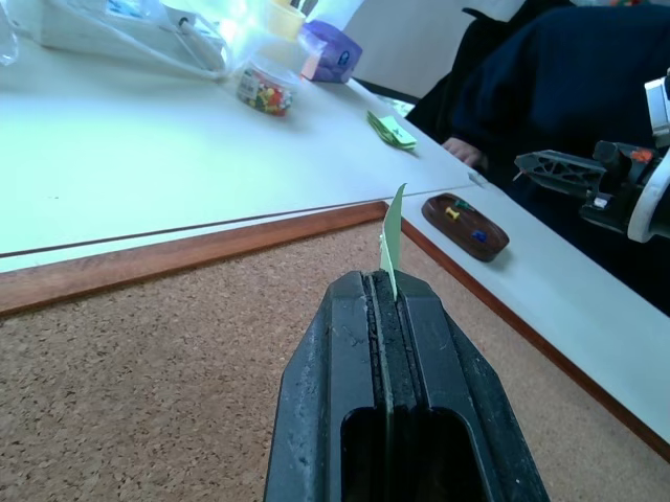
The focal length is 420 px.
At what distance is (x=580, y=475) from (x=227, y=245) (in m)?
0.227

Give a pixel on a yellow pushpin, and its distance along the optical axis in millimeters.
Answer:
(452, 212), 418 millimeters

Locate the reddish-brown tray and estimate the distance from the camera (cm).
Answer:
(493, 246), 40.6 cm

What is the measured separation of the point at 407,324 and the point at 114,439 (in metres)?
0.111

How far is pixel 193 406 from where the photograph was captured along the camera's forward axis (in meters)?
0.150

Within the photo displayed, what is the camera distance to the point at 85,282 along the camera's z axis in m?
0.166

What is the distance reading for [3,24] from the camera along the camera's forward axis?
24.0 cm

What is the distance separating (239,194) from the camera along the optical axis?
26.8 cm

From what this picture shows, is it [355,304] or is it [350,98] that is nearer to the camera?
[355,304]

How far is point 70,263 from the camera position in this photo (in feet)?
0.558

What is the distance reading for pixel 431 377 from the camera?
0.062m

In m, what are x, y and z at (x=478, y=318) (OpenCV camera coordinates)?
(0.105, 0.049, 0.305)

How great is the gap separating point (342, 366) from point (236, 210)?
205mm

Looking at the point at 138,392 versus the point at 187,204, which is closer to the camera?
the point at 138,392

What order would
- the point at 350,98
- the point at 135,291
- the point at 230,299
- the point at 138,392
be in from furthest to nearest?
the point at 350,98
the point at 230,299
the point at 135,291
the point at 138,392

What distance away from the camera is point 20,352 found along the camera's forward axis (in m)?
0.135

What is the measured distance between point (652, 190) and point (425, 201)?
0.700ft

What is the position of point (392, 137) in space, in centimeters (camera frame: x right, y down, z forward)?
(7.4, -15.3, 54.9)

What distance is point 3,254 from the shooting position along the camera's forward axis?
15.8 centimetres
